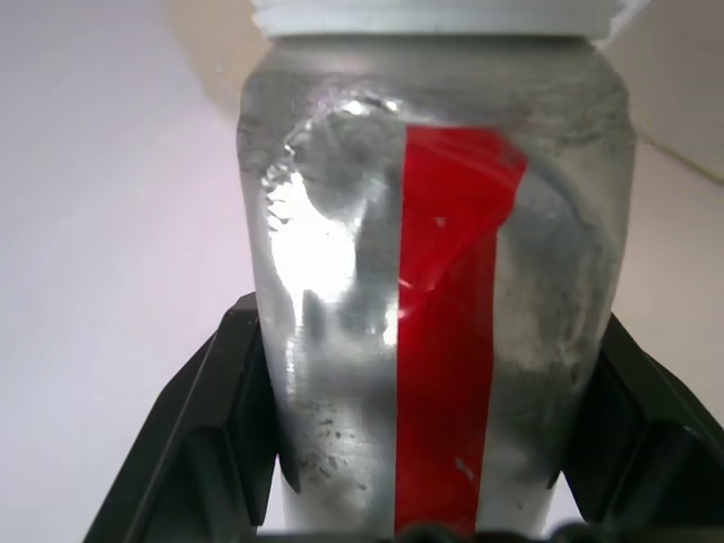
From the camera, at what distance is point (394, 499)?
6.5 centimetres

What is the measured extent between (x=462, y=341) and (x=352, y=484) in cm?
2.8

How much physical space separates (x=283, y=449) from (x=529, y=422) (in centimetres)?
3.8

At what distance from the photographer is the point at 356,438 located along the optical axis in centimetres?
6.2

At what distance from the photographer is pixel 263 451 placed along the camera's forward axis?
0.069 m

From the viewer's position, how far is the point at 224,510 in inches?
2.50

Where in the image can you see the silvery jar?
[430, 283]

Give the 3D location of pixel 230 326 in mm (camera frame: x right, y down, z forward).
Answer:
(-21, 9, 72)

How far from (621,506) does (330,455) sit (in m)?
0.043

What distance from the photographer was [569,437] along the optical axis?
0.067m

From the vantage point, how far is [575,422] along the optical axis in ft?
0.220

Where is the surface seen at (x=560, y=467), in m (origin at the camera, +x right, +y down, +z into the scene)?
(0.032, 0.032, 0.072)

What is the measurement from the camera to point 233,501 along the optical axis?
2.53 inches

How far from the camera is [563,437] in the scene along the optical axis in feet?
0.217
